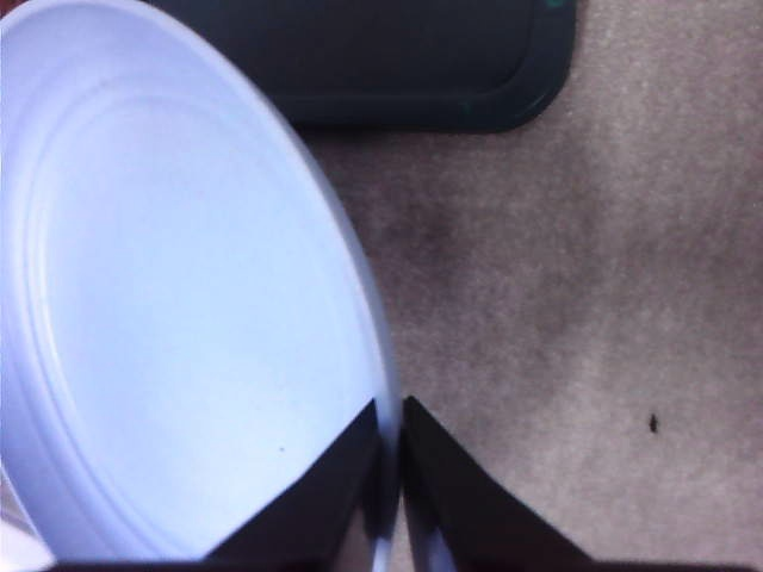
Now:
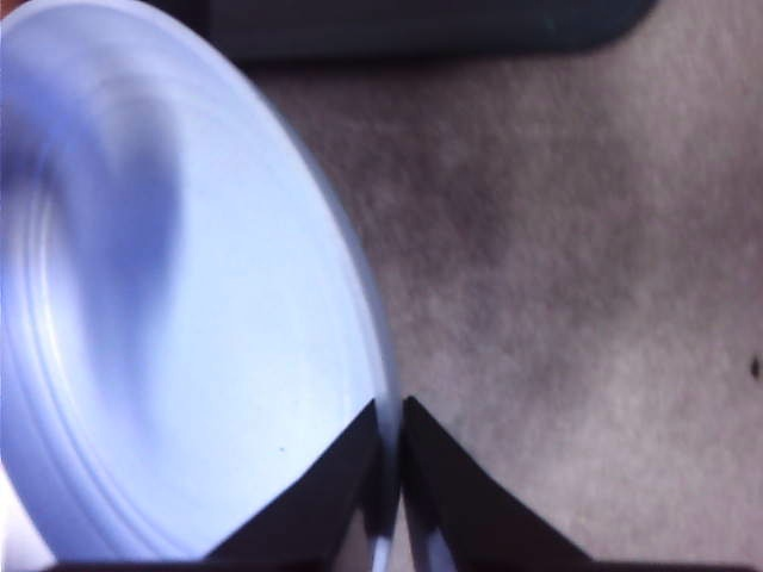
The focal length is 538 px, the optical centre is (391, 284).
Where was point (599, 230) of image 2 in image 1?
[514, 294]
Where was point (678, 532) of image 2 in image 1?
out of view
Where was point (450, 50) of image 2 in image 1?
[378, 125]
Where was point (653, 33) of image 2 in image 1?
[556, 120]
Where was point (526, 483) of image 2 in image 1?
hidden
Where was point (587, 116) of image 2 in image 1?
[501, 190]
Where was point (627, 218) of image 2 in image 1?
[538, 284]
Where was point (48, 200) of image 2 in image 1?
out of view
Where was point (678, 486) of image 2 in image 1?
[591, 537]
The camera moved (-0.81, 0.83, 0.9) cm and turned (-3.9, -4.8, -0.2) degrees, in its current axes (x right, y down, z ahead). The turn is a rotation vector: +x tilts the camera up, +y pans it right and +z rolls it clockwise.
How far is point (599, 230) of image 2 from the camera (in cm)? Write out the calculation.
Match in image 1: (514, 294)
Lens distortion: small
Without the rotation = (514, 294) rotated by (3.9, 4.8, 0.2) degrees = (563, 258)
Shift in x = 563 - 599 = -36 px
Pixels from centre = 563 - 391 = 172 px
Depth = (focal length * move right - pixels from centre * move ahead) / shift = (538 * (-0.81) - 172 * 0.9) / (-36) = (-435.78 - 154.8) / (-36) = -590.58 / (-36) = 16.4 cm
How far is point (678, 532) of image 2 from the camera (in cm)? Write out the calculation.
Match in image 1: out of view, so can't triangulate
Depth ≈ 16.1 cm
